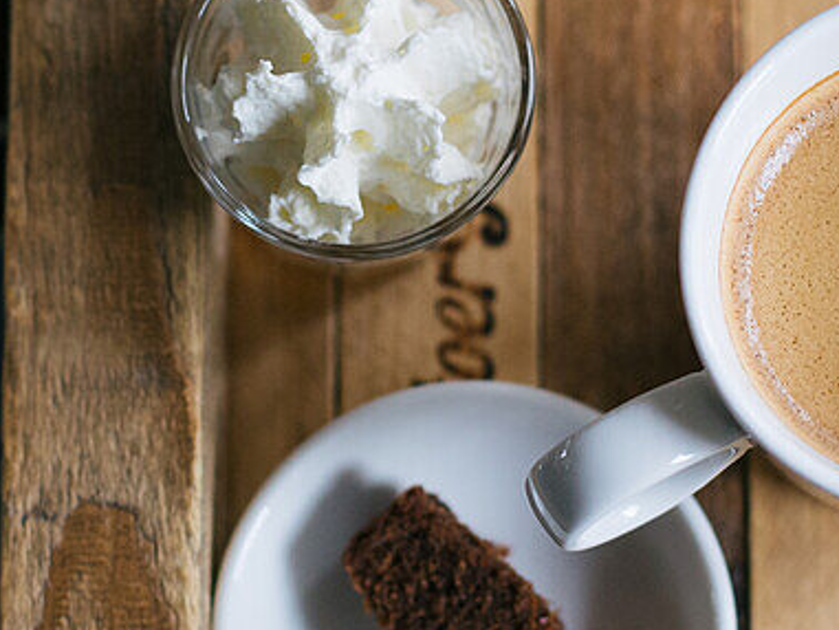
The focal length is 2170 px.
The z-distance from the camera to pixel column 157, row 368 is 34.1 centimetres.
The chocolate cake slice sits 35.5 centimetres from the camera.
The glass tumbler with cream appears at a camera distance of 32.7 centimetres.
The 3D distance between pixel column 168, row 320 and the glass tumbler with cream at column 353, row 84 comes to 4.9 centimetres.
